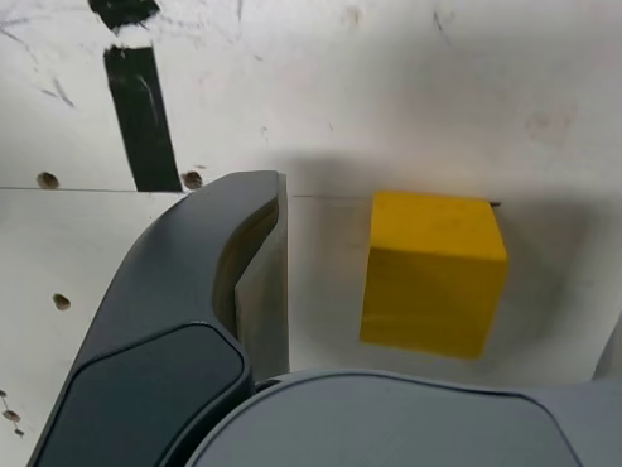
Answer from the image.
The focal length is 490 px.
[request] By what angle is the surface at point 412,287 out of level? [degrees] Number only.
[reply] 1
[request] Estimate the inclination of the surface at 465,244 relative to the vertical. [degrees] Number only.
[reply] 1
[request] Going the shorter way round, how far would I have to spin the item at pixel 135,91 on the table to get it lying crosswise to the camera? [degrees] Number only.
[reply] 87
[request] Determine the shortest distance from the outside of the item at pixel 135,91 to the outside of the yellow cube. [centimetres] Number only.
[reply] 7.3
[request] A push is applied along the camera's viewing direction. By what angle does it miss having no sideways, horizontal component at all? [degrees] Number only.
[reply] 31
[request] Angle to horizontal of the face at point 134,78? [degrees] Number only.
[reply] 0
